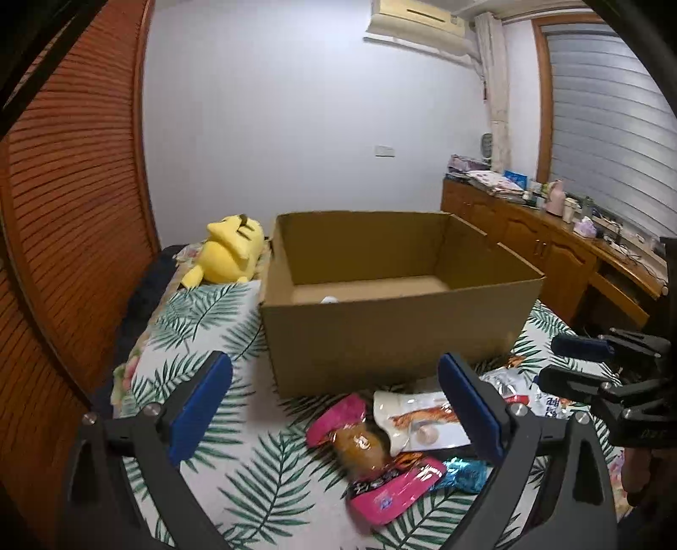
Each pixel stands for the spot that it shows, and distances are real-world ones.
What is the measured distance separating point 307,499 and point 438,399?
147mm

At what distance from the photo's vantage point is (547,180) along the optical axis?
1372 mm

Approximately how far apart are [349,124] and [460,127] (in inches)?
41.66

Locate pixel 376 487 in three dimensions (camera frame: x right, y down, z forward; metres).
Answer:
(0.031, 0.157, 0.150)

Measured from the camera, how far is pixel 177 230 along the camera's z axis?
1.853 m

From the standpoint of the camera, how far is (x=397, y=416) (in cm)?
19.5

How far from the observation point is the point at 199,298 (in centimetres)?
40.0

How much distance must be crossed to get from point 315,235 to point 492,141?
2.086 meters

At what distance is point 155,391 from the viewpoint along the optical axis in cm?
23.0

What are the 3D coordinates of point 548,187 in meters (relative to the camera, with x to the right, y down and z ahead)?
(1.414, -0.624, 1.219)

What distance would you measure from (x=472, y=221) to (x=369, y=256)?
5.819ft

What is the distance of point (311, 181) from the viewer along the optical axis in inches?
75.80

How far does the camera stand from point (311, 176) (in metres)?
1.900

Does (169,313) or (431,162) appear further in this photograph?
(431,162)

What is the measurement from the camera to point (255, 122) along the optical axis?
1587 millimetres

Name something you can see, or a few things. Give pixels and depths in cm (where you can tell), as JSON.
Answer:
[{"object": "slatted wooden door", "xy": [64, 191]}, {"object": "open cardboard box", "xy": [394, 330], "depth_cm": 21.5}, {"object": "brown round snack", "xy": [362, 446], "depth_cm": 17.2}, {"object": "bed cover", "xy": [203, 322], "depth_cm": 34.7}, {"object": "pink packet", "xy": [394, 491], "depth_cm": 14.2}, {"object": "wooden cabinet", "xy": [550, 254], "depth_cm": 111.0}]

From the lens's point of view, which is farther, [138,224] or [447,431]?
[138,224]

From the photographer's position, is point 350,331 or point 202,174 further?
point 202,174
